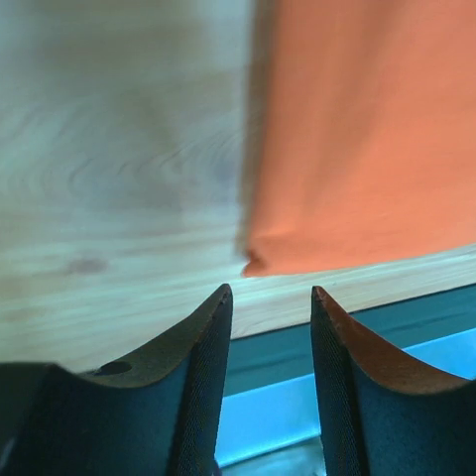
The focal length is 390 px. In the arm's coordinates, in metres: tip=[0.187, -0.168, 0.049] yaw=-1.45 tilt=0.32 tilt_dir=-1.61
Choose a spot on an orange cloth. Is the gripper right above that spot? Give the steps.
Orange cloth: pixel (423, 126)
Where the gripper would land: (242, 216)
Error right in the picture ≈ 0.078 m
Error up in the picture ≈ 0.035 m
Picture right, in the arm's axes = (cos(yaw), sin(yaw)) = (cos(-1.45), sin(-1.45)) = (0.121, -0.993)
Picture up, in the arm's axes = (-sin(yaw), cos(yaw)) = (0.993, 0.121)
Move = error right × picture right + error up × picture up = 0.078 × (0.121, -0.993) + 0.035 × (0.993, 0.121) = (0.044, -0.073) m
Target = tip + move = (0.187, -0.168) + (0.044, -0.073) = (0.231, -0.241) m
Length of the move = √(0.044² + (-0.073)²) = 0.085 m
Lined up (within 0.02 m)? 0.085 ≥ 0.02, so no
